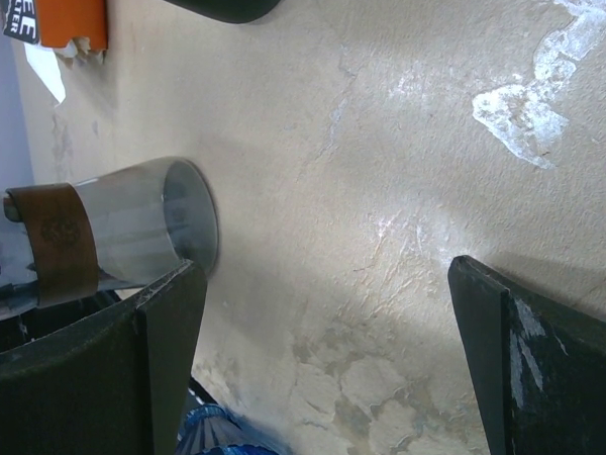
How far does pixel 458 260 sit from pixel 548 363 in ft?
0.252

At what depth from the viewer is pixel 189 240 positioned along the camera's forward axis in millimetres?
287

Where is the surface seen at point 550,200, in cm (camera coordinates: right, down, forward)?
(7.6, -0.8, 13.1)

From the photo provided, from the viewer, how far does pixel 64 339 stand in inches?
3.74

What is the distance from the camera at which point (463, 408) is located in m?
0.170

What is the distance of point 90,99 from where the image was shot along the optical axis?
437 millimetres

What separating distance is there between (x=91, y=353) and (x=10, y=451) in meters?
0.025

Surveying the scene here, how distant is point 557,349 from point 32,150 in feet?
2.567

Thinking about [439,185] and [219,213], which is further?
[219,213]

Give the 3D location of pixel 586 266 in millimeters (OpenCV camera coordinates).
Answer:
(85, 12, 126)

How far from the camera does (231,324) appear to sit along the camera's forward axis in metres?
0.304

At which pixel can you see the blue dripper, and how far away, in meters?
(222, 448), 0.304 meters

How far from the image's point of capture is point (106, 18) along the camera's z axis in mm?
367

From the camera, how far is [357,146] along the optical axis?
0.613ft

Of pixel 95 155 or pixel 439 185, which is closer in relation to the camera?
pixel 439 185

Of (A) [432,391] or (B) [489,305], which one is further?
(A) [432,391]

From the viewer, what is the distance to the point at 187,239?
28.6 centimetres

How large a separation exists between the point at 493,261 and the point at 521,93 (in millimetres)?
56
